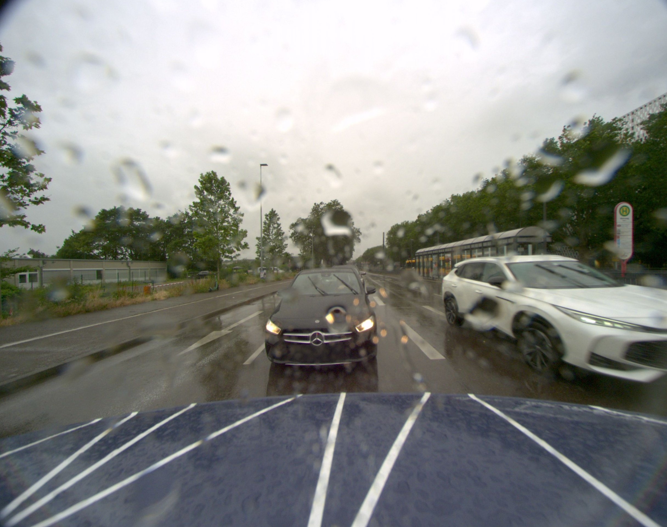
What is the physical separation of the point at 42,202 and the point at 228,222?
1158 cm

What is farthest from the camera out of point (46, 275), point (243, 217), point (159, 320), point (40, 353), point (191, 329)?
point (46, 275)

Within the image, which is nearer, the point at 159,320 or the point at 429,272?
the point at 159,320

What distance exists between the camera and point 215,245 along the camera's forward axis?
1867 cm

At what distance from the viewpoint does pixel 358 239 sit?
209ft

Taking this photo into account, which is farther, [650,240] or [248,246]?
[650,240]

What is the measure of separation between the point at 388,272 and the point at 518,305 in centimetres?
4399

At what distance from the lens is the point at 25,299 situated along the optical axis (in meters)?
17.1

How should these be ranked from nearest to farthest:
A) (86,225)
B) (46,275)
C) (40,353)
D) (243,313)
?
(40,353) → (243,313) → (46,275) → (86,225)

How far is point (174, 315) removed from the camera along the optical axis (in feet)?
29.5

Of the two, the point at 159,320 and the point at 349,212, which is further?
the point at 349,212

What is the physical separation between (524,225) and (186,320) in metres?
50.9

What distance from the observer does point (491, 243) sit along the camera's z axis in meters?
13.6

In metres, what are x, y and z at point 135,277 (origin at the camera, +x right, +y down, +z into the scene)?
(-37.15, 2.74, 48.69)

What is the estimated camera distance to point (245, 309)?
1094 centimetres

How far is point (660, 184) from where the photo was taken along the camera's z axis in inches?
820

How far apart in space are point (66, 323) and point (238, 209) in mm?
13480

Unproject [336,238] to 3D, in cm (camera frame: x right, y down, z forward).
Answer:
(88, -566, 5592)

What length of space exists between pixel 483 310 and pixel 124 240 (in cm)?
7198

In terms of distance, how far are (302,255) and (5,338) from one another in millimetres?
44357

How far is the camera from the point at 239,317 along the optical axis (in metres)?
9.03

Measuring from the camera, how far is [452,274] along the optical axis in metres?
6.19

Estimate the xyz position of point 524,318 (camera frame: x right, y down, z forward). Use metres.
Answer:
(2.73, 0.78, 3.42)
